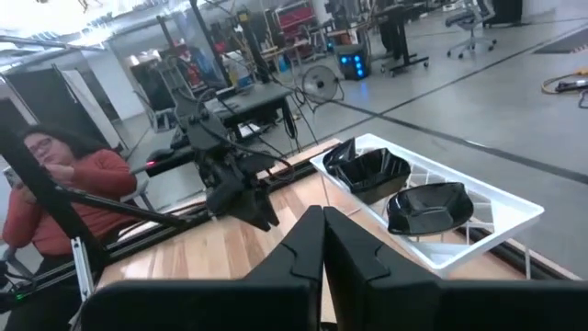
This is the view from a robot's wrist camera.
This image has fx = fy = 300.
**closer one? point (388, 70) / point (506, 96)**
That would be point (506, 96).

**Distance between point (432, 57) and point (218, 75) please
Give it in metres.**
It comes to 4.47 m.

**What's the distance to point (368, 81) from the camera position (metres)?**
The depth is 4.55 m.

**How far are point (388, 70) and point (506, 96) from each other (metres)?**
It's about 2.10 m.

**is point (218, 75) more distant from the lens than point (432, 57)
Return a boolean.**
False

**Which is nearest the camera out of point (568, 137) and point (406, 140)?**
Point (568, 137), I think.

